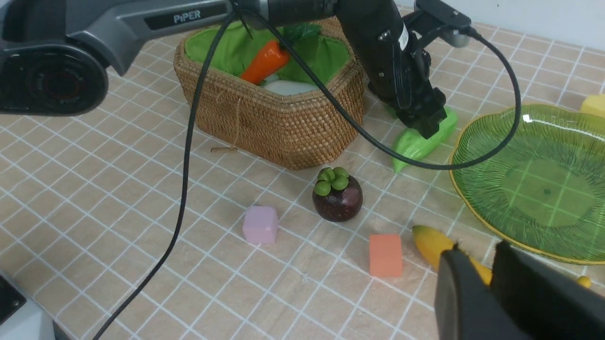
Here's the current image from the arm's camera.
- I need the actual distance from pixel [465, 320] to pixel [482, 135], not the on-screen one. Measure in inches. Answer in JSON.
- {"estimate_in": 21.9}
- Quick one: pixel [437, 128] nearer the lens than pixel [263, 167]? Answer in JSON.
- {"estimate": true}
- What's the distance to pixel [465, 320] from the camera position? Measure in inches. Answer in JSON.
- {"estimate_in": 3.2}
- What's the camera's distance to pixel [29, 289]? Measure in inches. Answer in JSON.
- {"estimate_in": 21.2}
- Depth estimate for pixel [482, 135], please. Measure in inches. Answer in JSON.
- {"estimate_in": 23.3}
